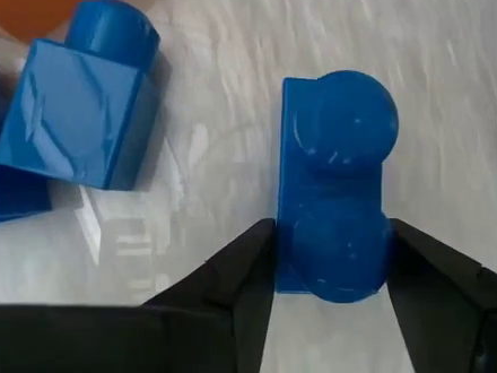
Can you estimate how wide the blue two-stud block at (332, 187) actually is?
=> 2.8 centimetres
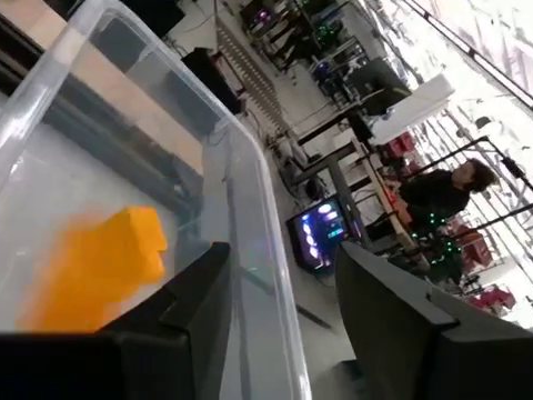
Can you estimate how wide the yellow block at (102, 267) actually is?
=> 7.7 centimetres
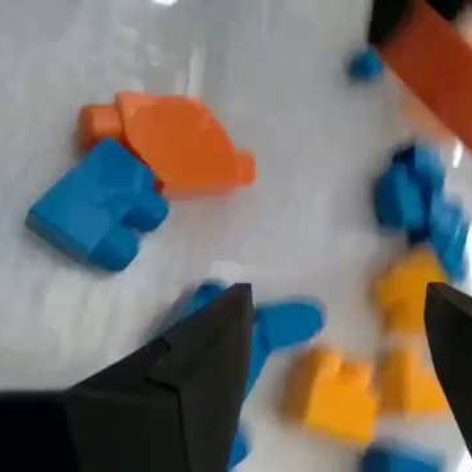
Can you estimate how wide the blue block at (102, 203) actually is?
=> 6.9 centimetres
